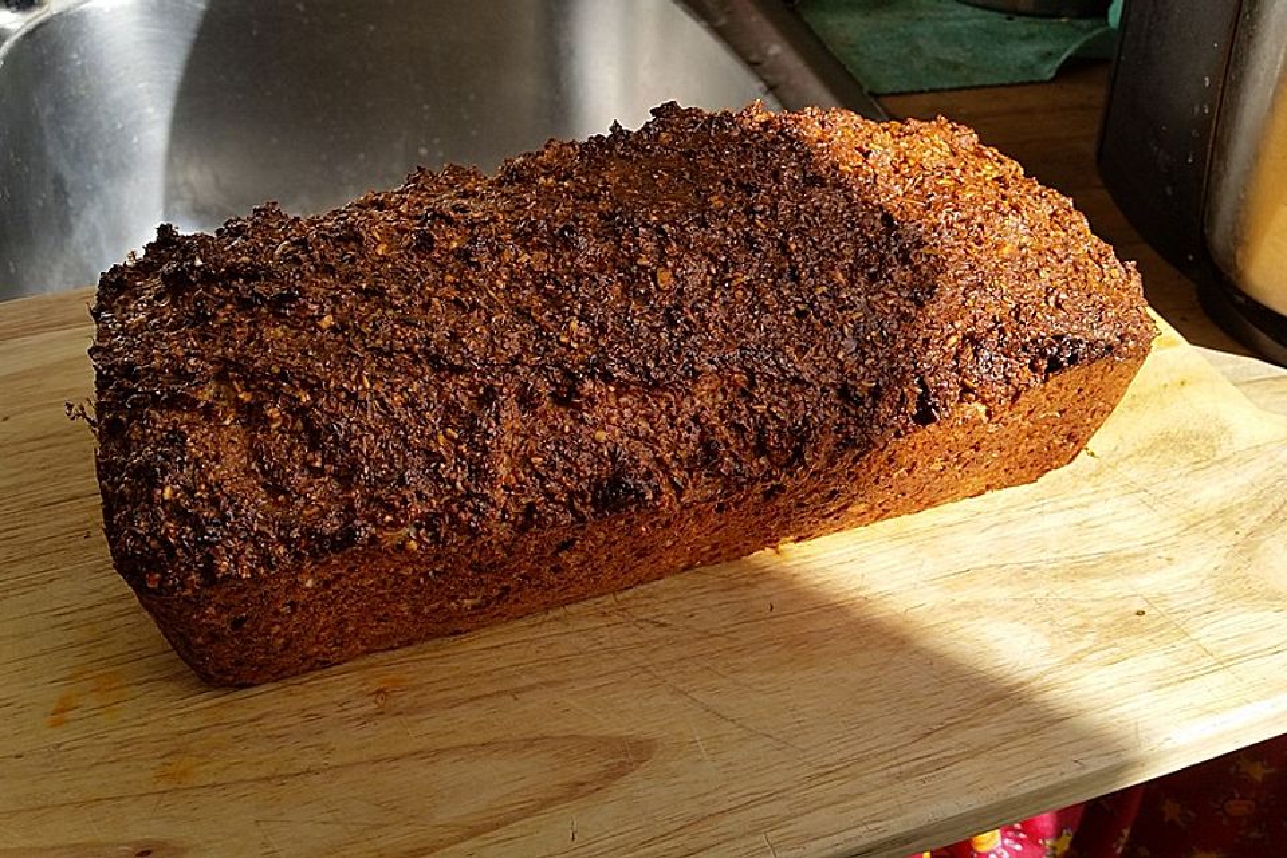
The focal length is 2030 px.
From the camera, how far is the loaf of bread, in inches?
18.7
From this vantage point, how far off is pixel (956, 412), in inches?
19.6
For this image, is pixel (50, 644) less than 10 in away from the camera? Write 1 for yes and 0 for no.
0
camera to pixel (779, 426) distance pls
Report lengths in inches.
19.0
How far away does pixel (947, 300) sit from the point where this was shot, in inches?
19.8
